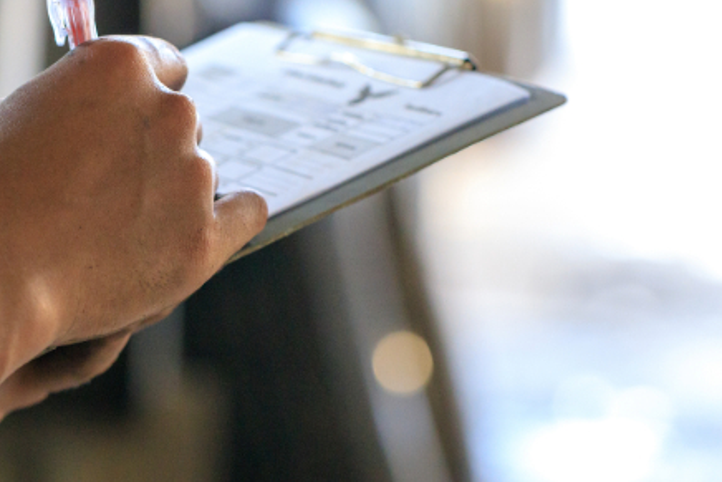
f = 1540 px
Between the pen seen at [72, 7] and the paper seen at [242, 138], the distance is 0.096 m.
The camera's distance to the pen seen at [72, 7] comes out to 0.437 m.
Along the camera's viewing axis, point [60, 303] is 0.404 m out.
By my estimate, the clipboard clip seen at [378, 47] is 0.552 m from the camera.
